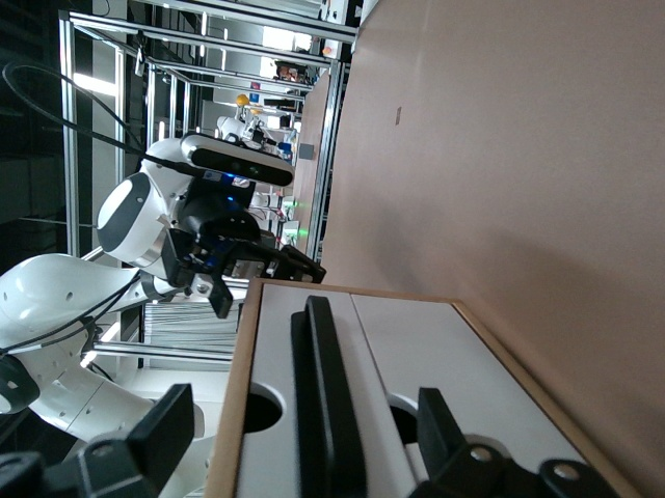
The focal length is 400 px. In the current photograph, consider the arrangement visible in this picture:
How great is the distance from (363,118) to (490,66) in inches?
23.40

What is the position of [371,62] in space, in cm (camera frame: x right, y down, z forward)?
(8.4, -43.5, 92.4)

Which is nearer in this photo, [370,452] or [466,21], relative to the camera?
[370,452]

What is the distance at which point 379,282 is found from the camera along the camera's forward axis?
2.260 feet

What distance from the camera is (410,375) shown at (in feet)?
0.845

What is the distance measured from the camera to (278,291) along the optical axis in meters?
0.341

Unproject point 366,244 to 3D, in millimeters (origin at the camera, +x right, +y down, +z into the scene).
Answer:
(62, -13, 809)

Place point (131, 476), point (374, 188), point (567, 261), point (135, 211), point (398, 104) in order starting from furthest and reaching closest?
point (374, 188) → point (398, 104) → point (135, 211) → point (567, 261) → point (131, 476)

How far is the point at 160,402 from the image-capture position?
0.133 m

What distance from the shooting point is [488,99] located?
380 millimetres

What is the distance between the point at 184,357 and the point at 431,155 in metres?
1.201

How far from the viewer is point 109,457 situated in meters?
0.104

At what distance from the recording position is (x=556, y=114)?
0.934 ft

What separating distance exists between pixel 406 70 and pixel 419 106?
0.370 ft

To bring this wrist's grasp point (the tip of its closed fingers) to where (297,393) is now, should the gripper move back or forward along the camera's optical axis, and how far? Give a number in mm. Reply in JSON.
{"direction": "forward", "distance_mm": 48}

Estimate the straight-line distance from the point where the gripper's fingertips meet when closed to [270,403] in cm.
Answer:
6.3

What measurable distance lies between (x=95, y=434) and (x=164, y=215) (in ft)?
2.186

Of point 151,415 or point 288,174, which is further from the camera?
point 288,174

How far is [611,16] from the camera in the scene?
24.4 cm

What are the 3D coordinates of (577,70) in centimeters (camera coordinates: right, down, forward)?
(16.3, -12.2, 26.8)

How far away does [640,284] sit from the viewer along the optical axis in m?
0.207

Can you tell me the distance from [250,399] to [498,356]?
7.25 inches

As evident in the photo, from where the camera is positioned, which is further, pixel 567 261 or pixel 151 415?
pixel 567 261

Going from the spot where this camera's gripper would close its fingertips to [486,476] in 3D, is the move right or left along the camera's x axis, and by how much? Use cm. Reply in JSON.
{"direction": "right", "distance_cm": 4.8}

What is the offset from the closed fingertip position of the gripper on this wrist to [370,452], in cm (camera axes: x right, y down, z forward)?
(2.7, 3.6, 2.5)

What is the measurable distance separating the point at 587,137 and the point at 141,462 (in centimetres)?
28.8

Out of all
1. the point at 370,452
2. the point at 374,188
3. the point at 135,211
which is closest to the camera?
the point at 370,452
